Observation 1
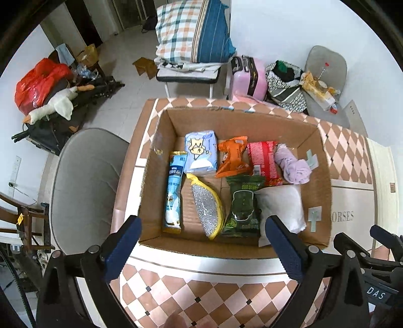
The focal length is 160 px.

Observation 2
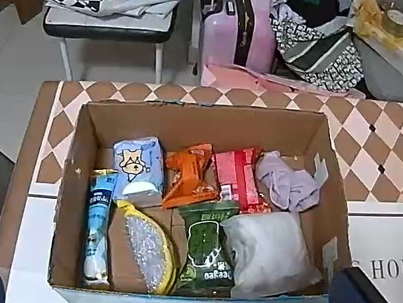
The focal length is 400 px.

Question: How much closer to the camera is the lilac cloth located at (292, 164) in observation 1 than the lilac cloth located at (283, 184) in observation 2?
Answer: 22.5 centimeters.

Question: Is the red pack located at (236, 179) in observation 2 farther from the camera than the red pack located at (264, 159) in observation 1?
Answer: Yes.

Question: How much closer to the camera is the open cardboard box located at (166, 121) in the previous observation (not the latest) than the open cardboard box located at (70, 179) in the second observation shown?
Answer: 18.1 centimeters.

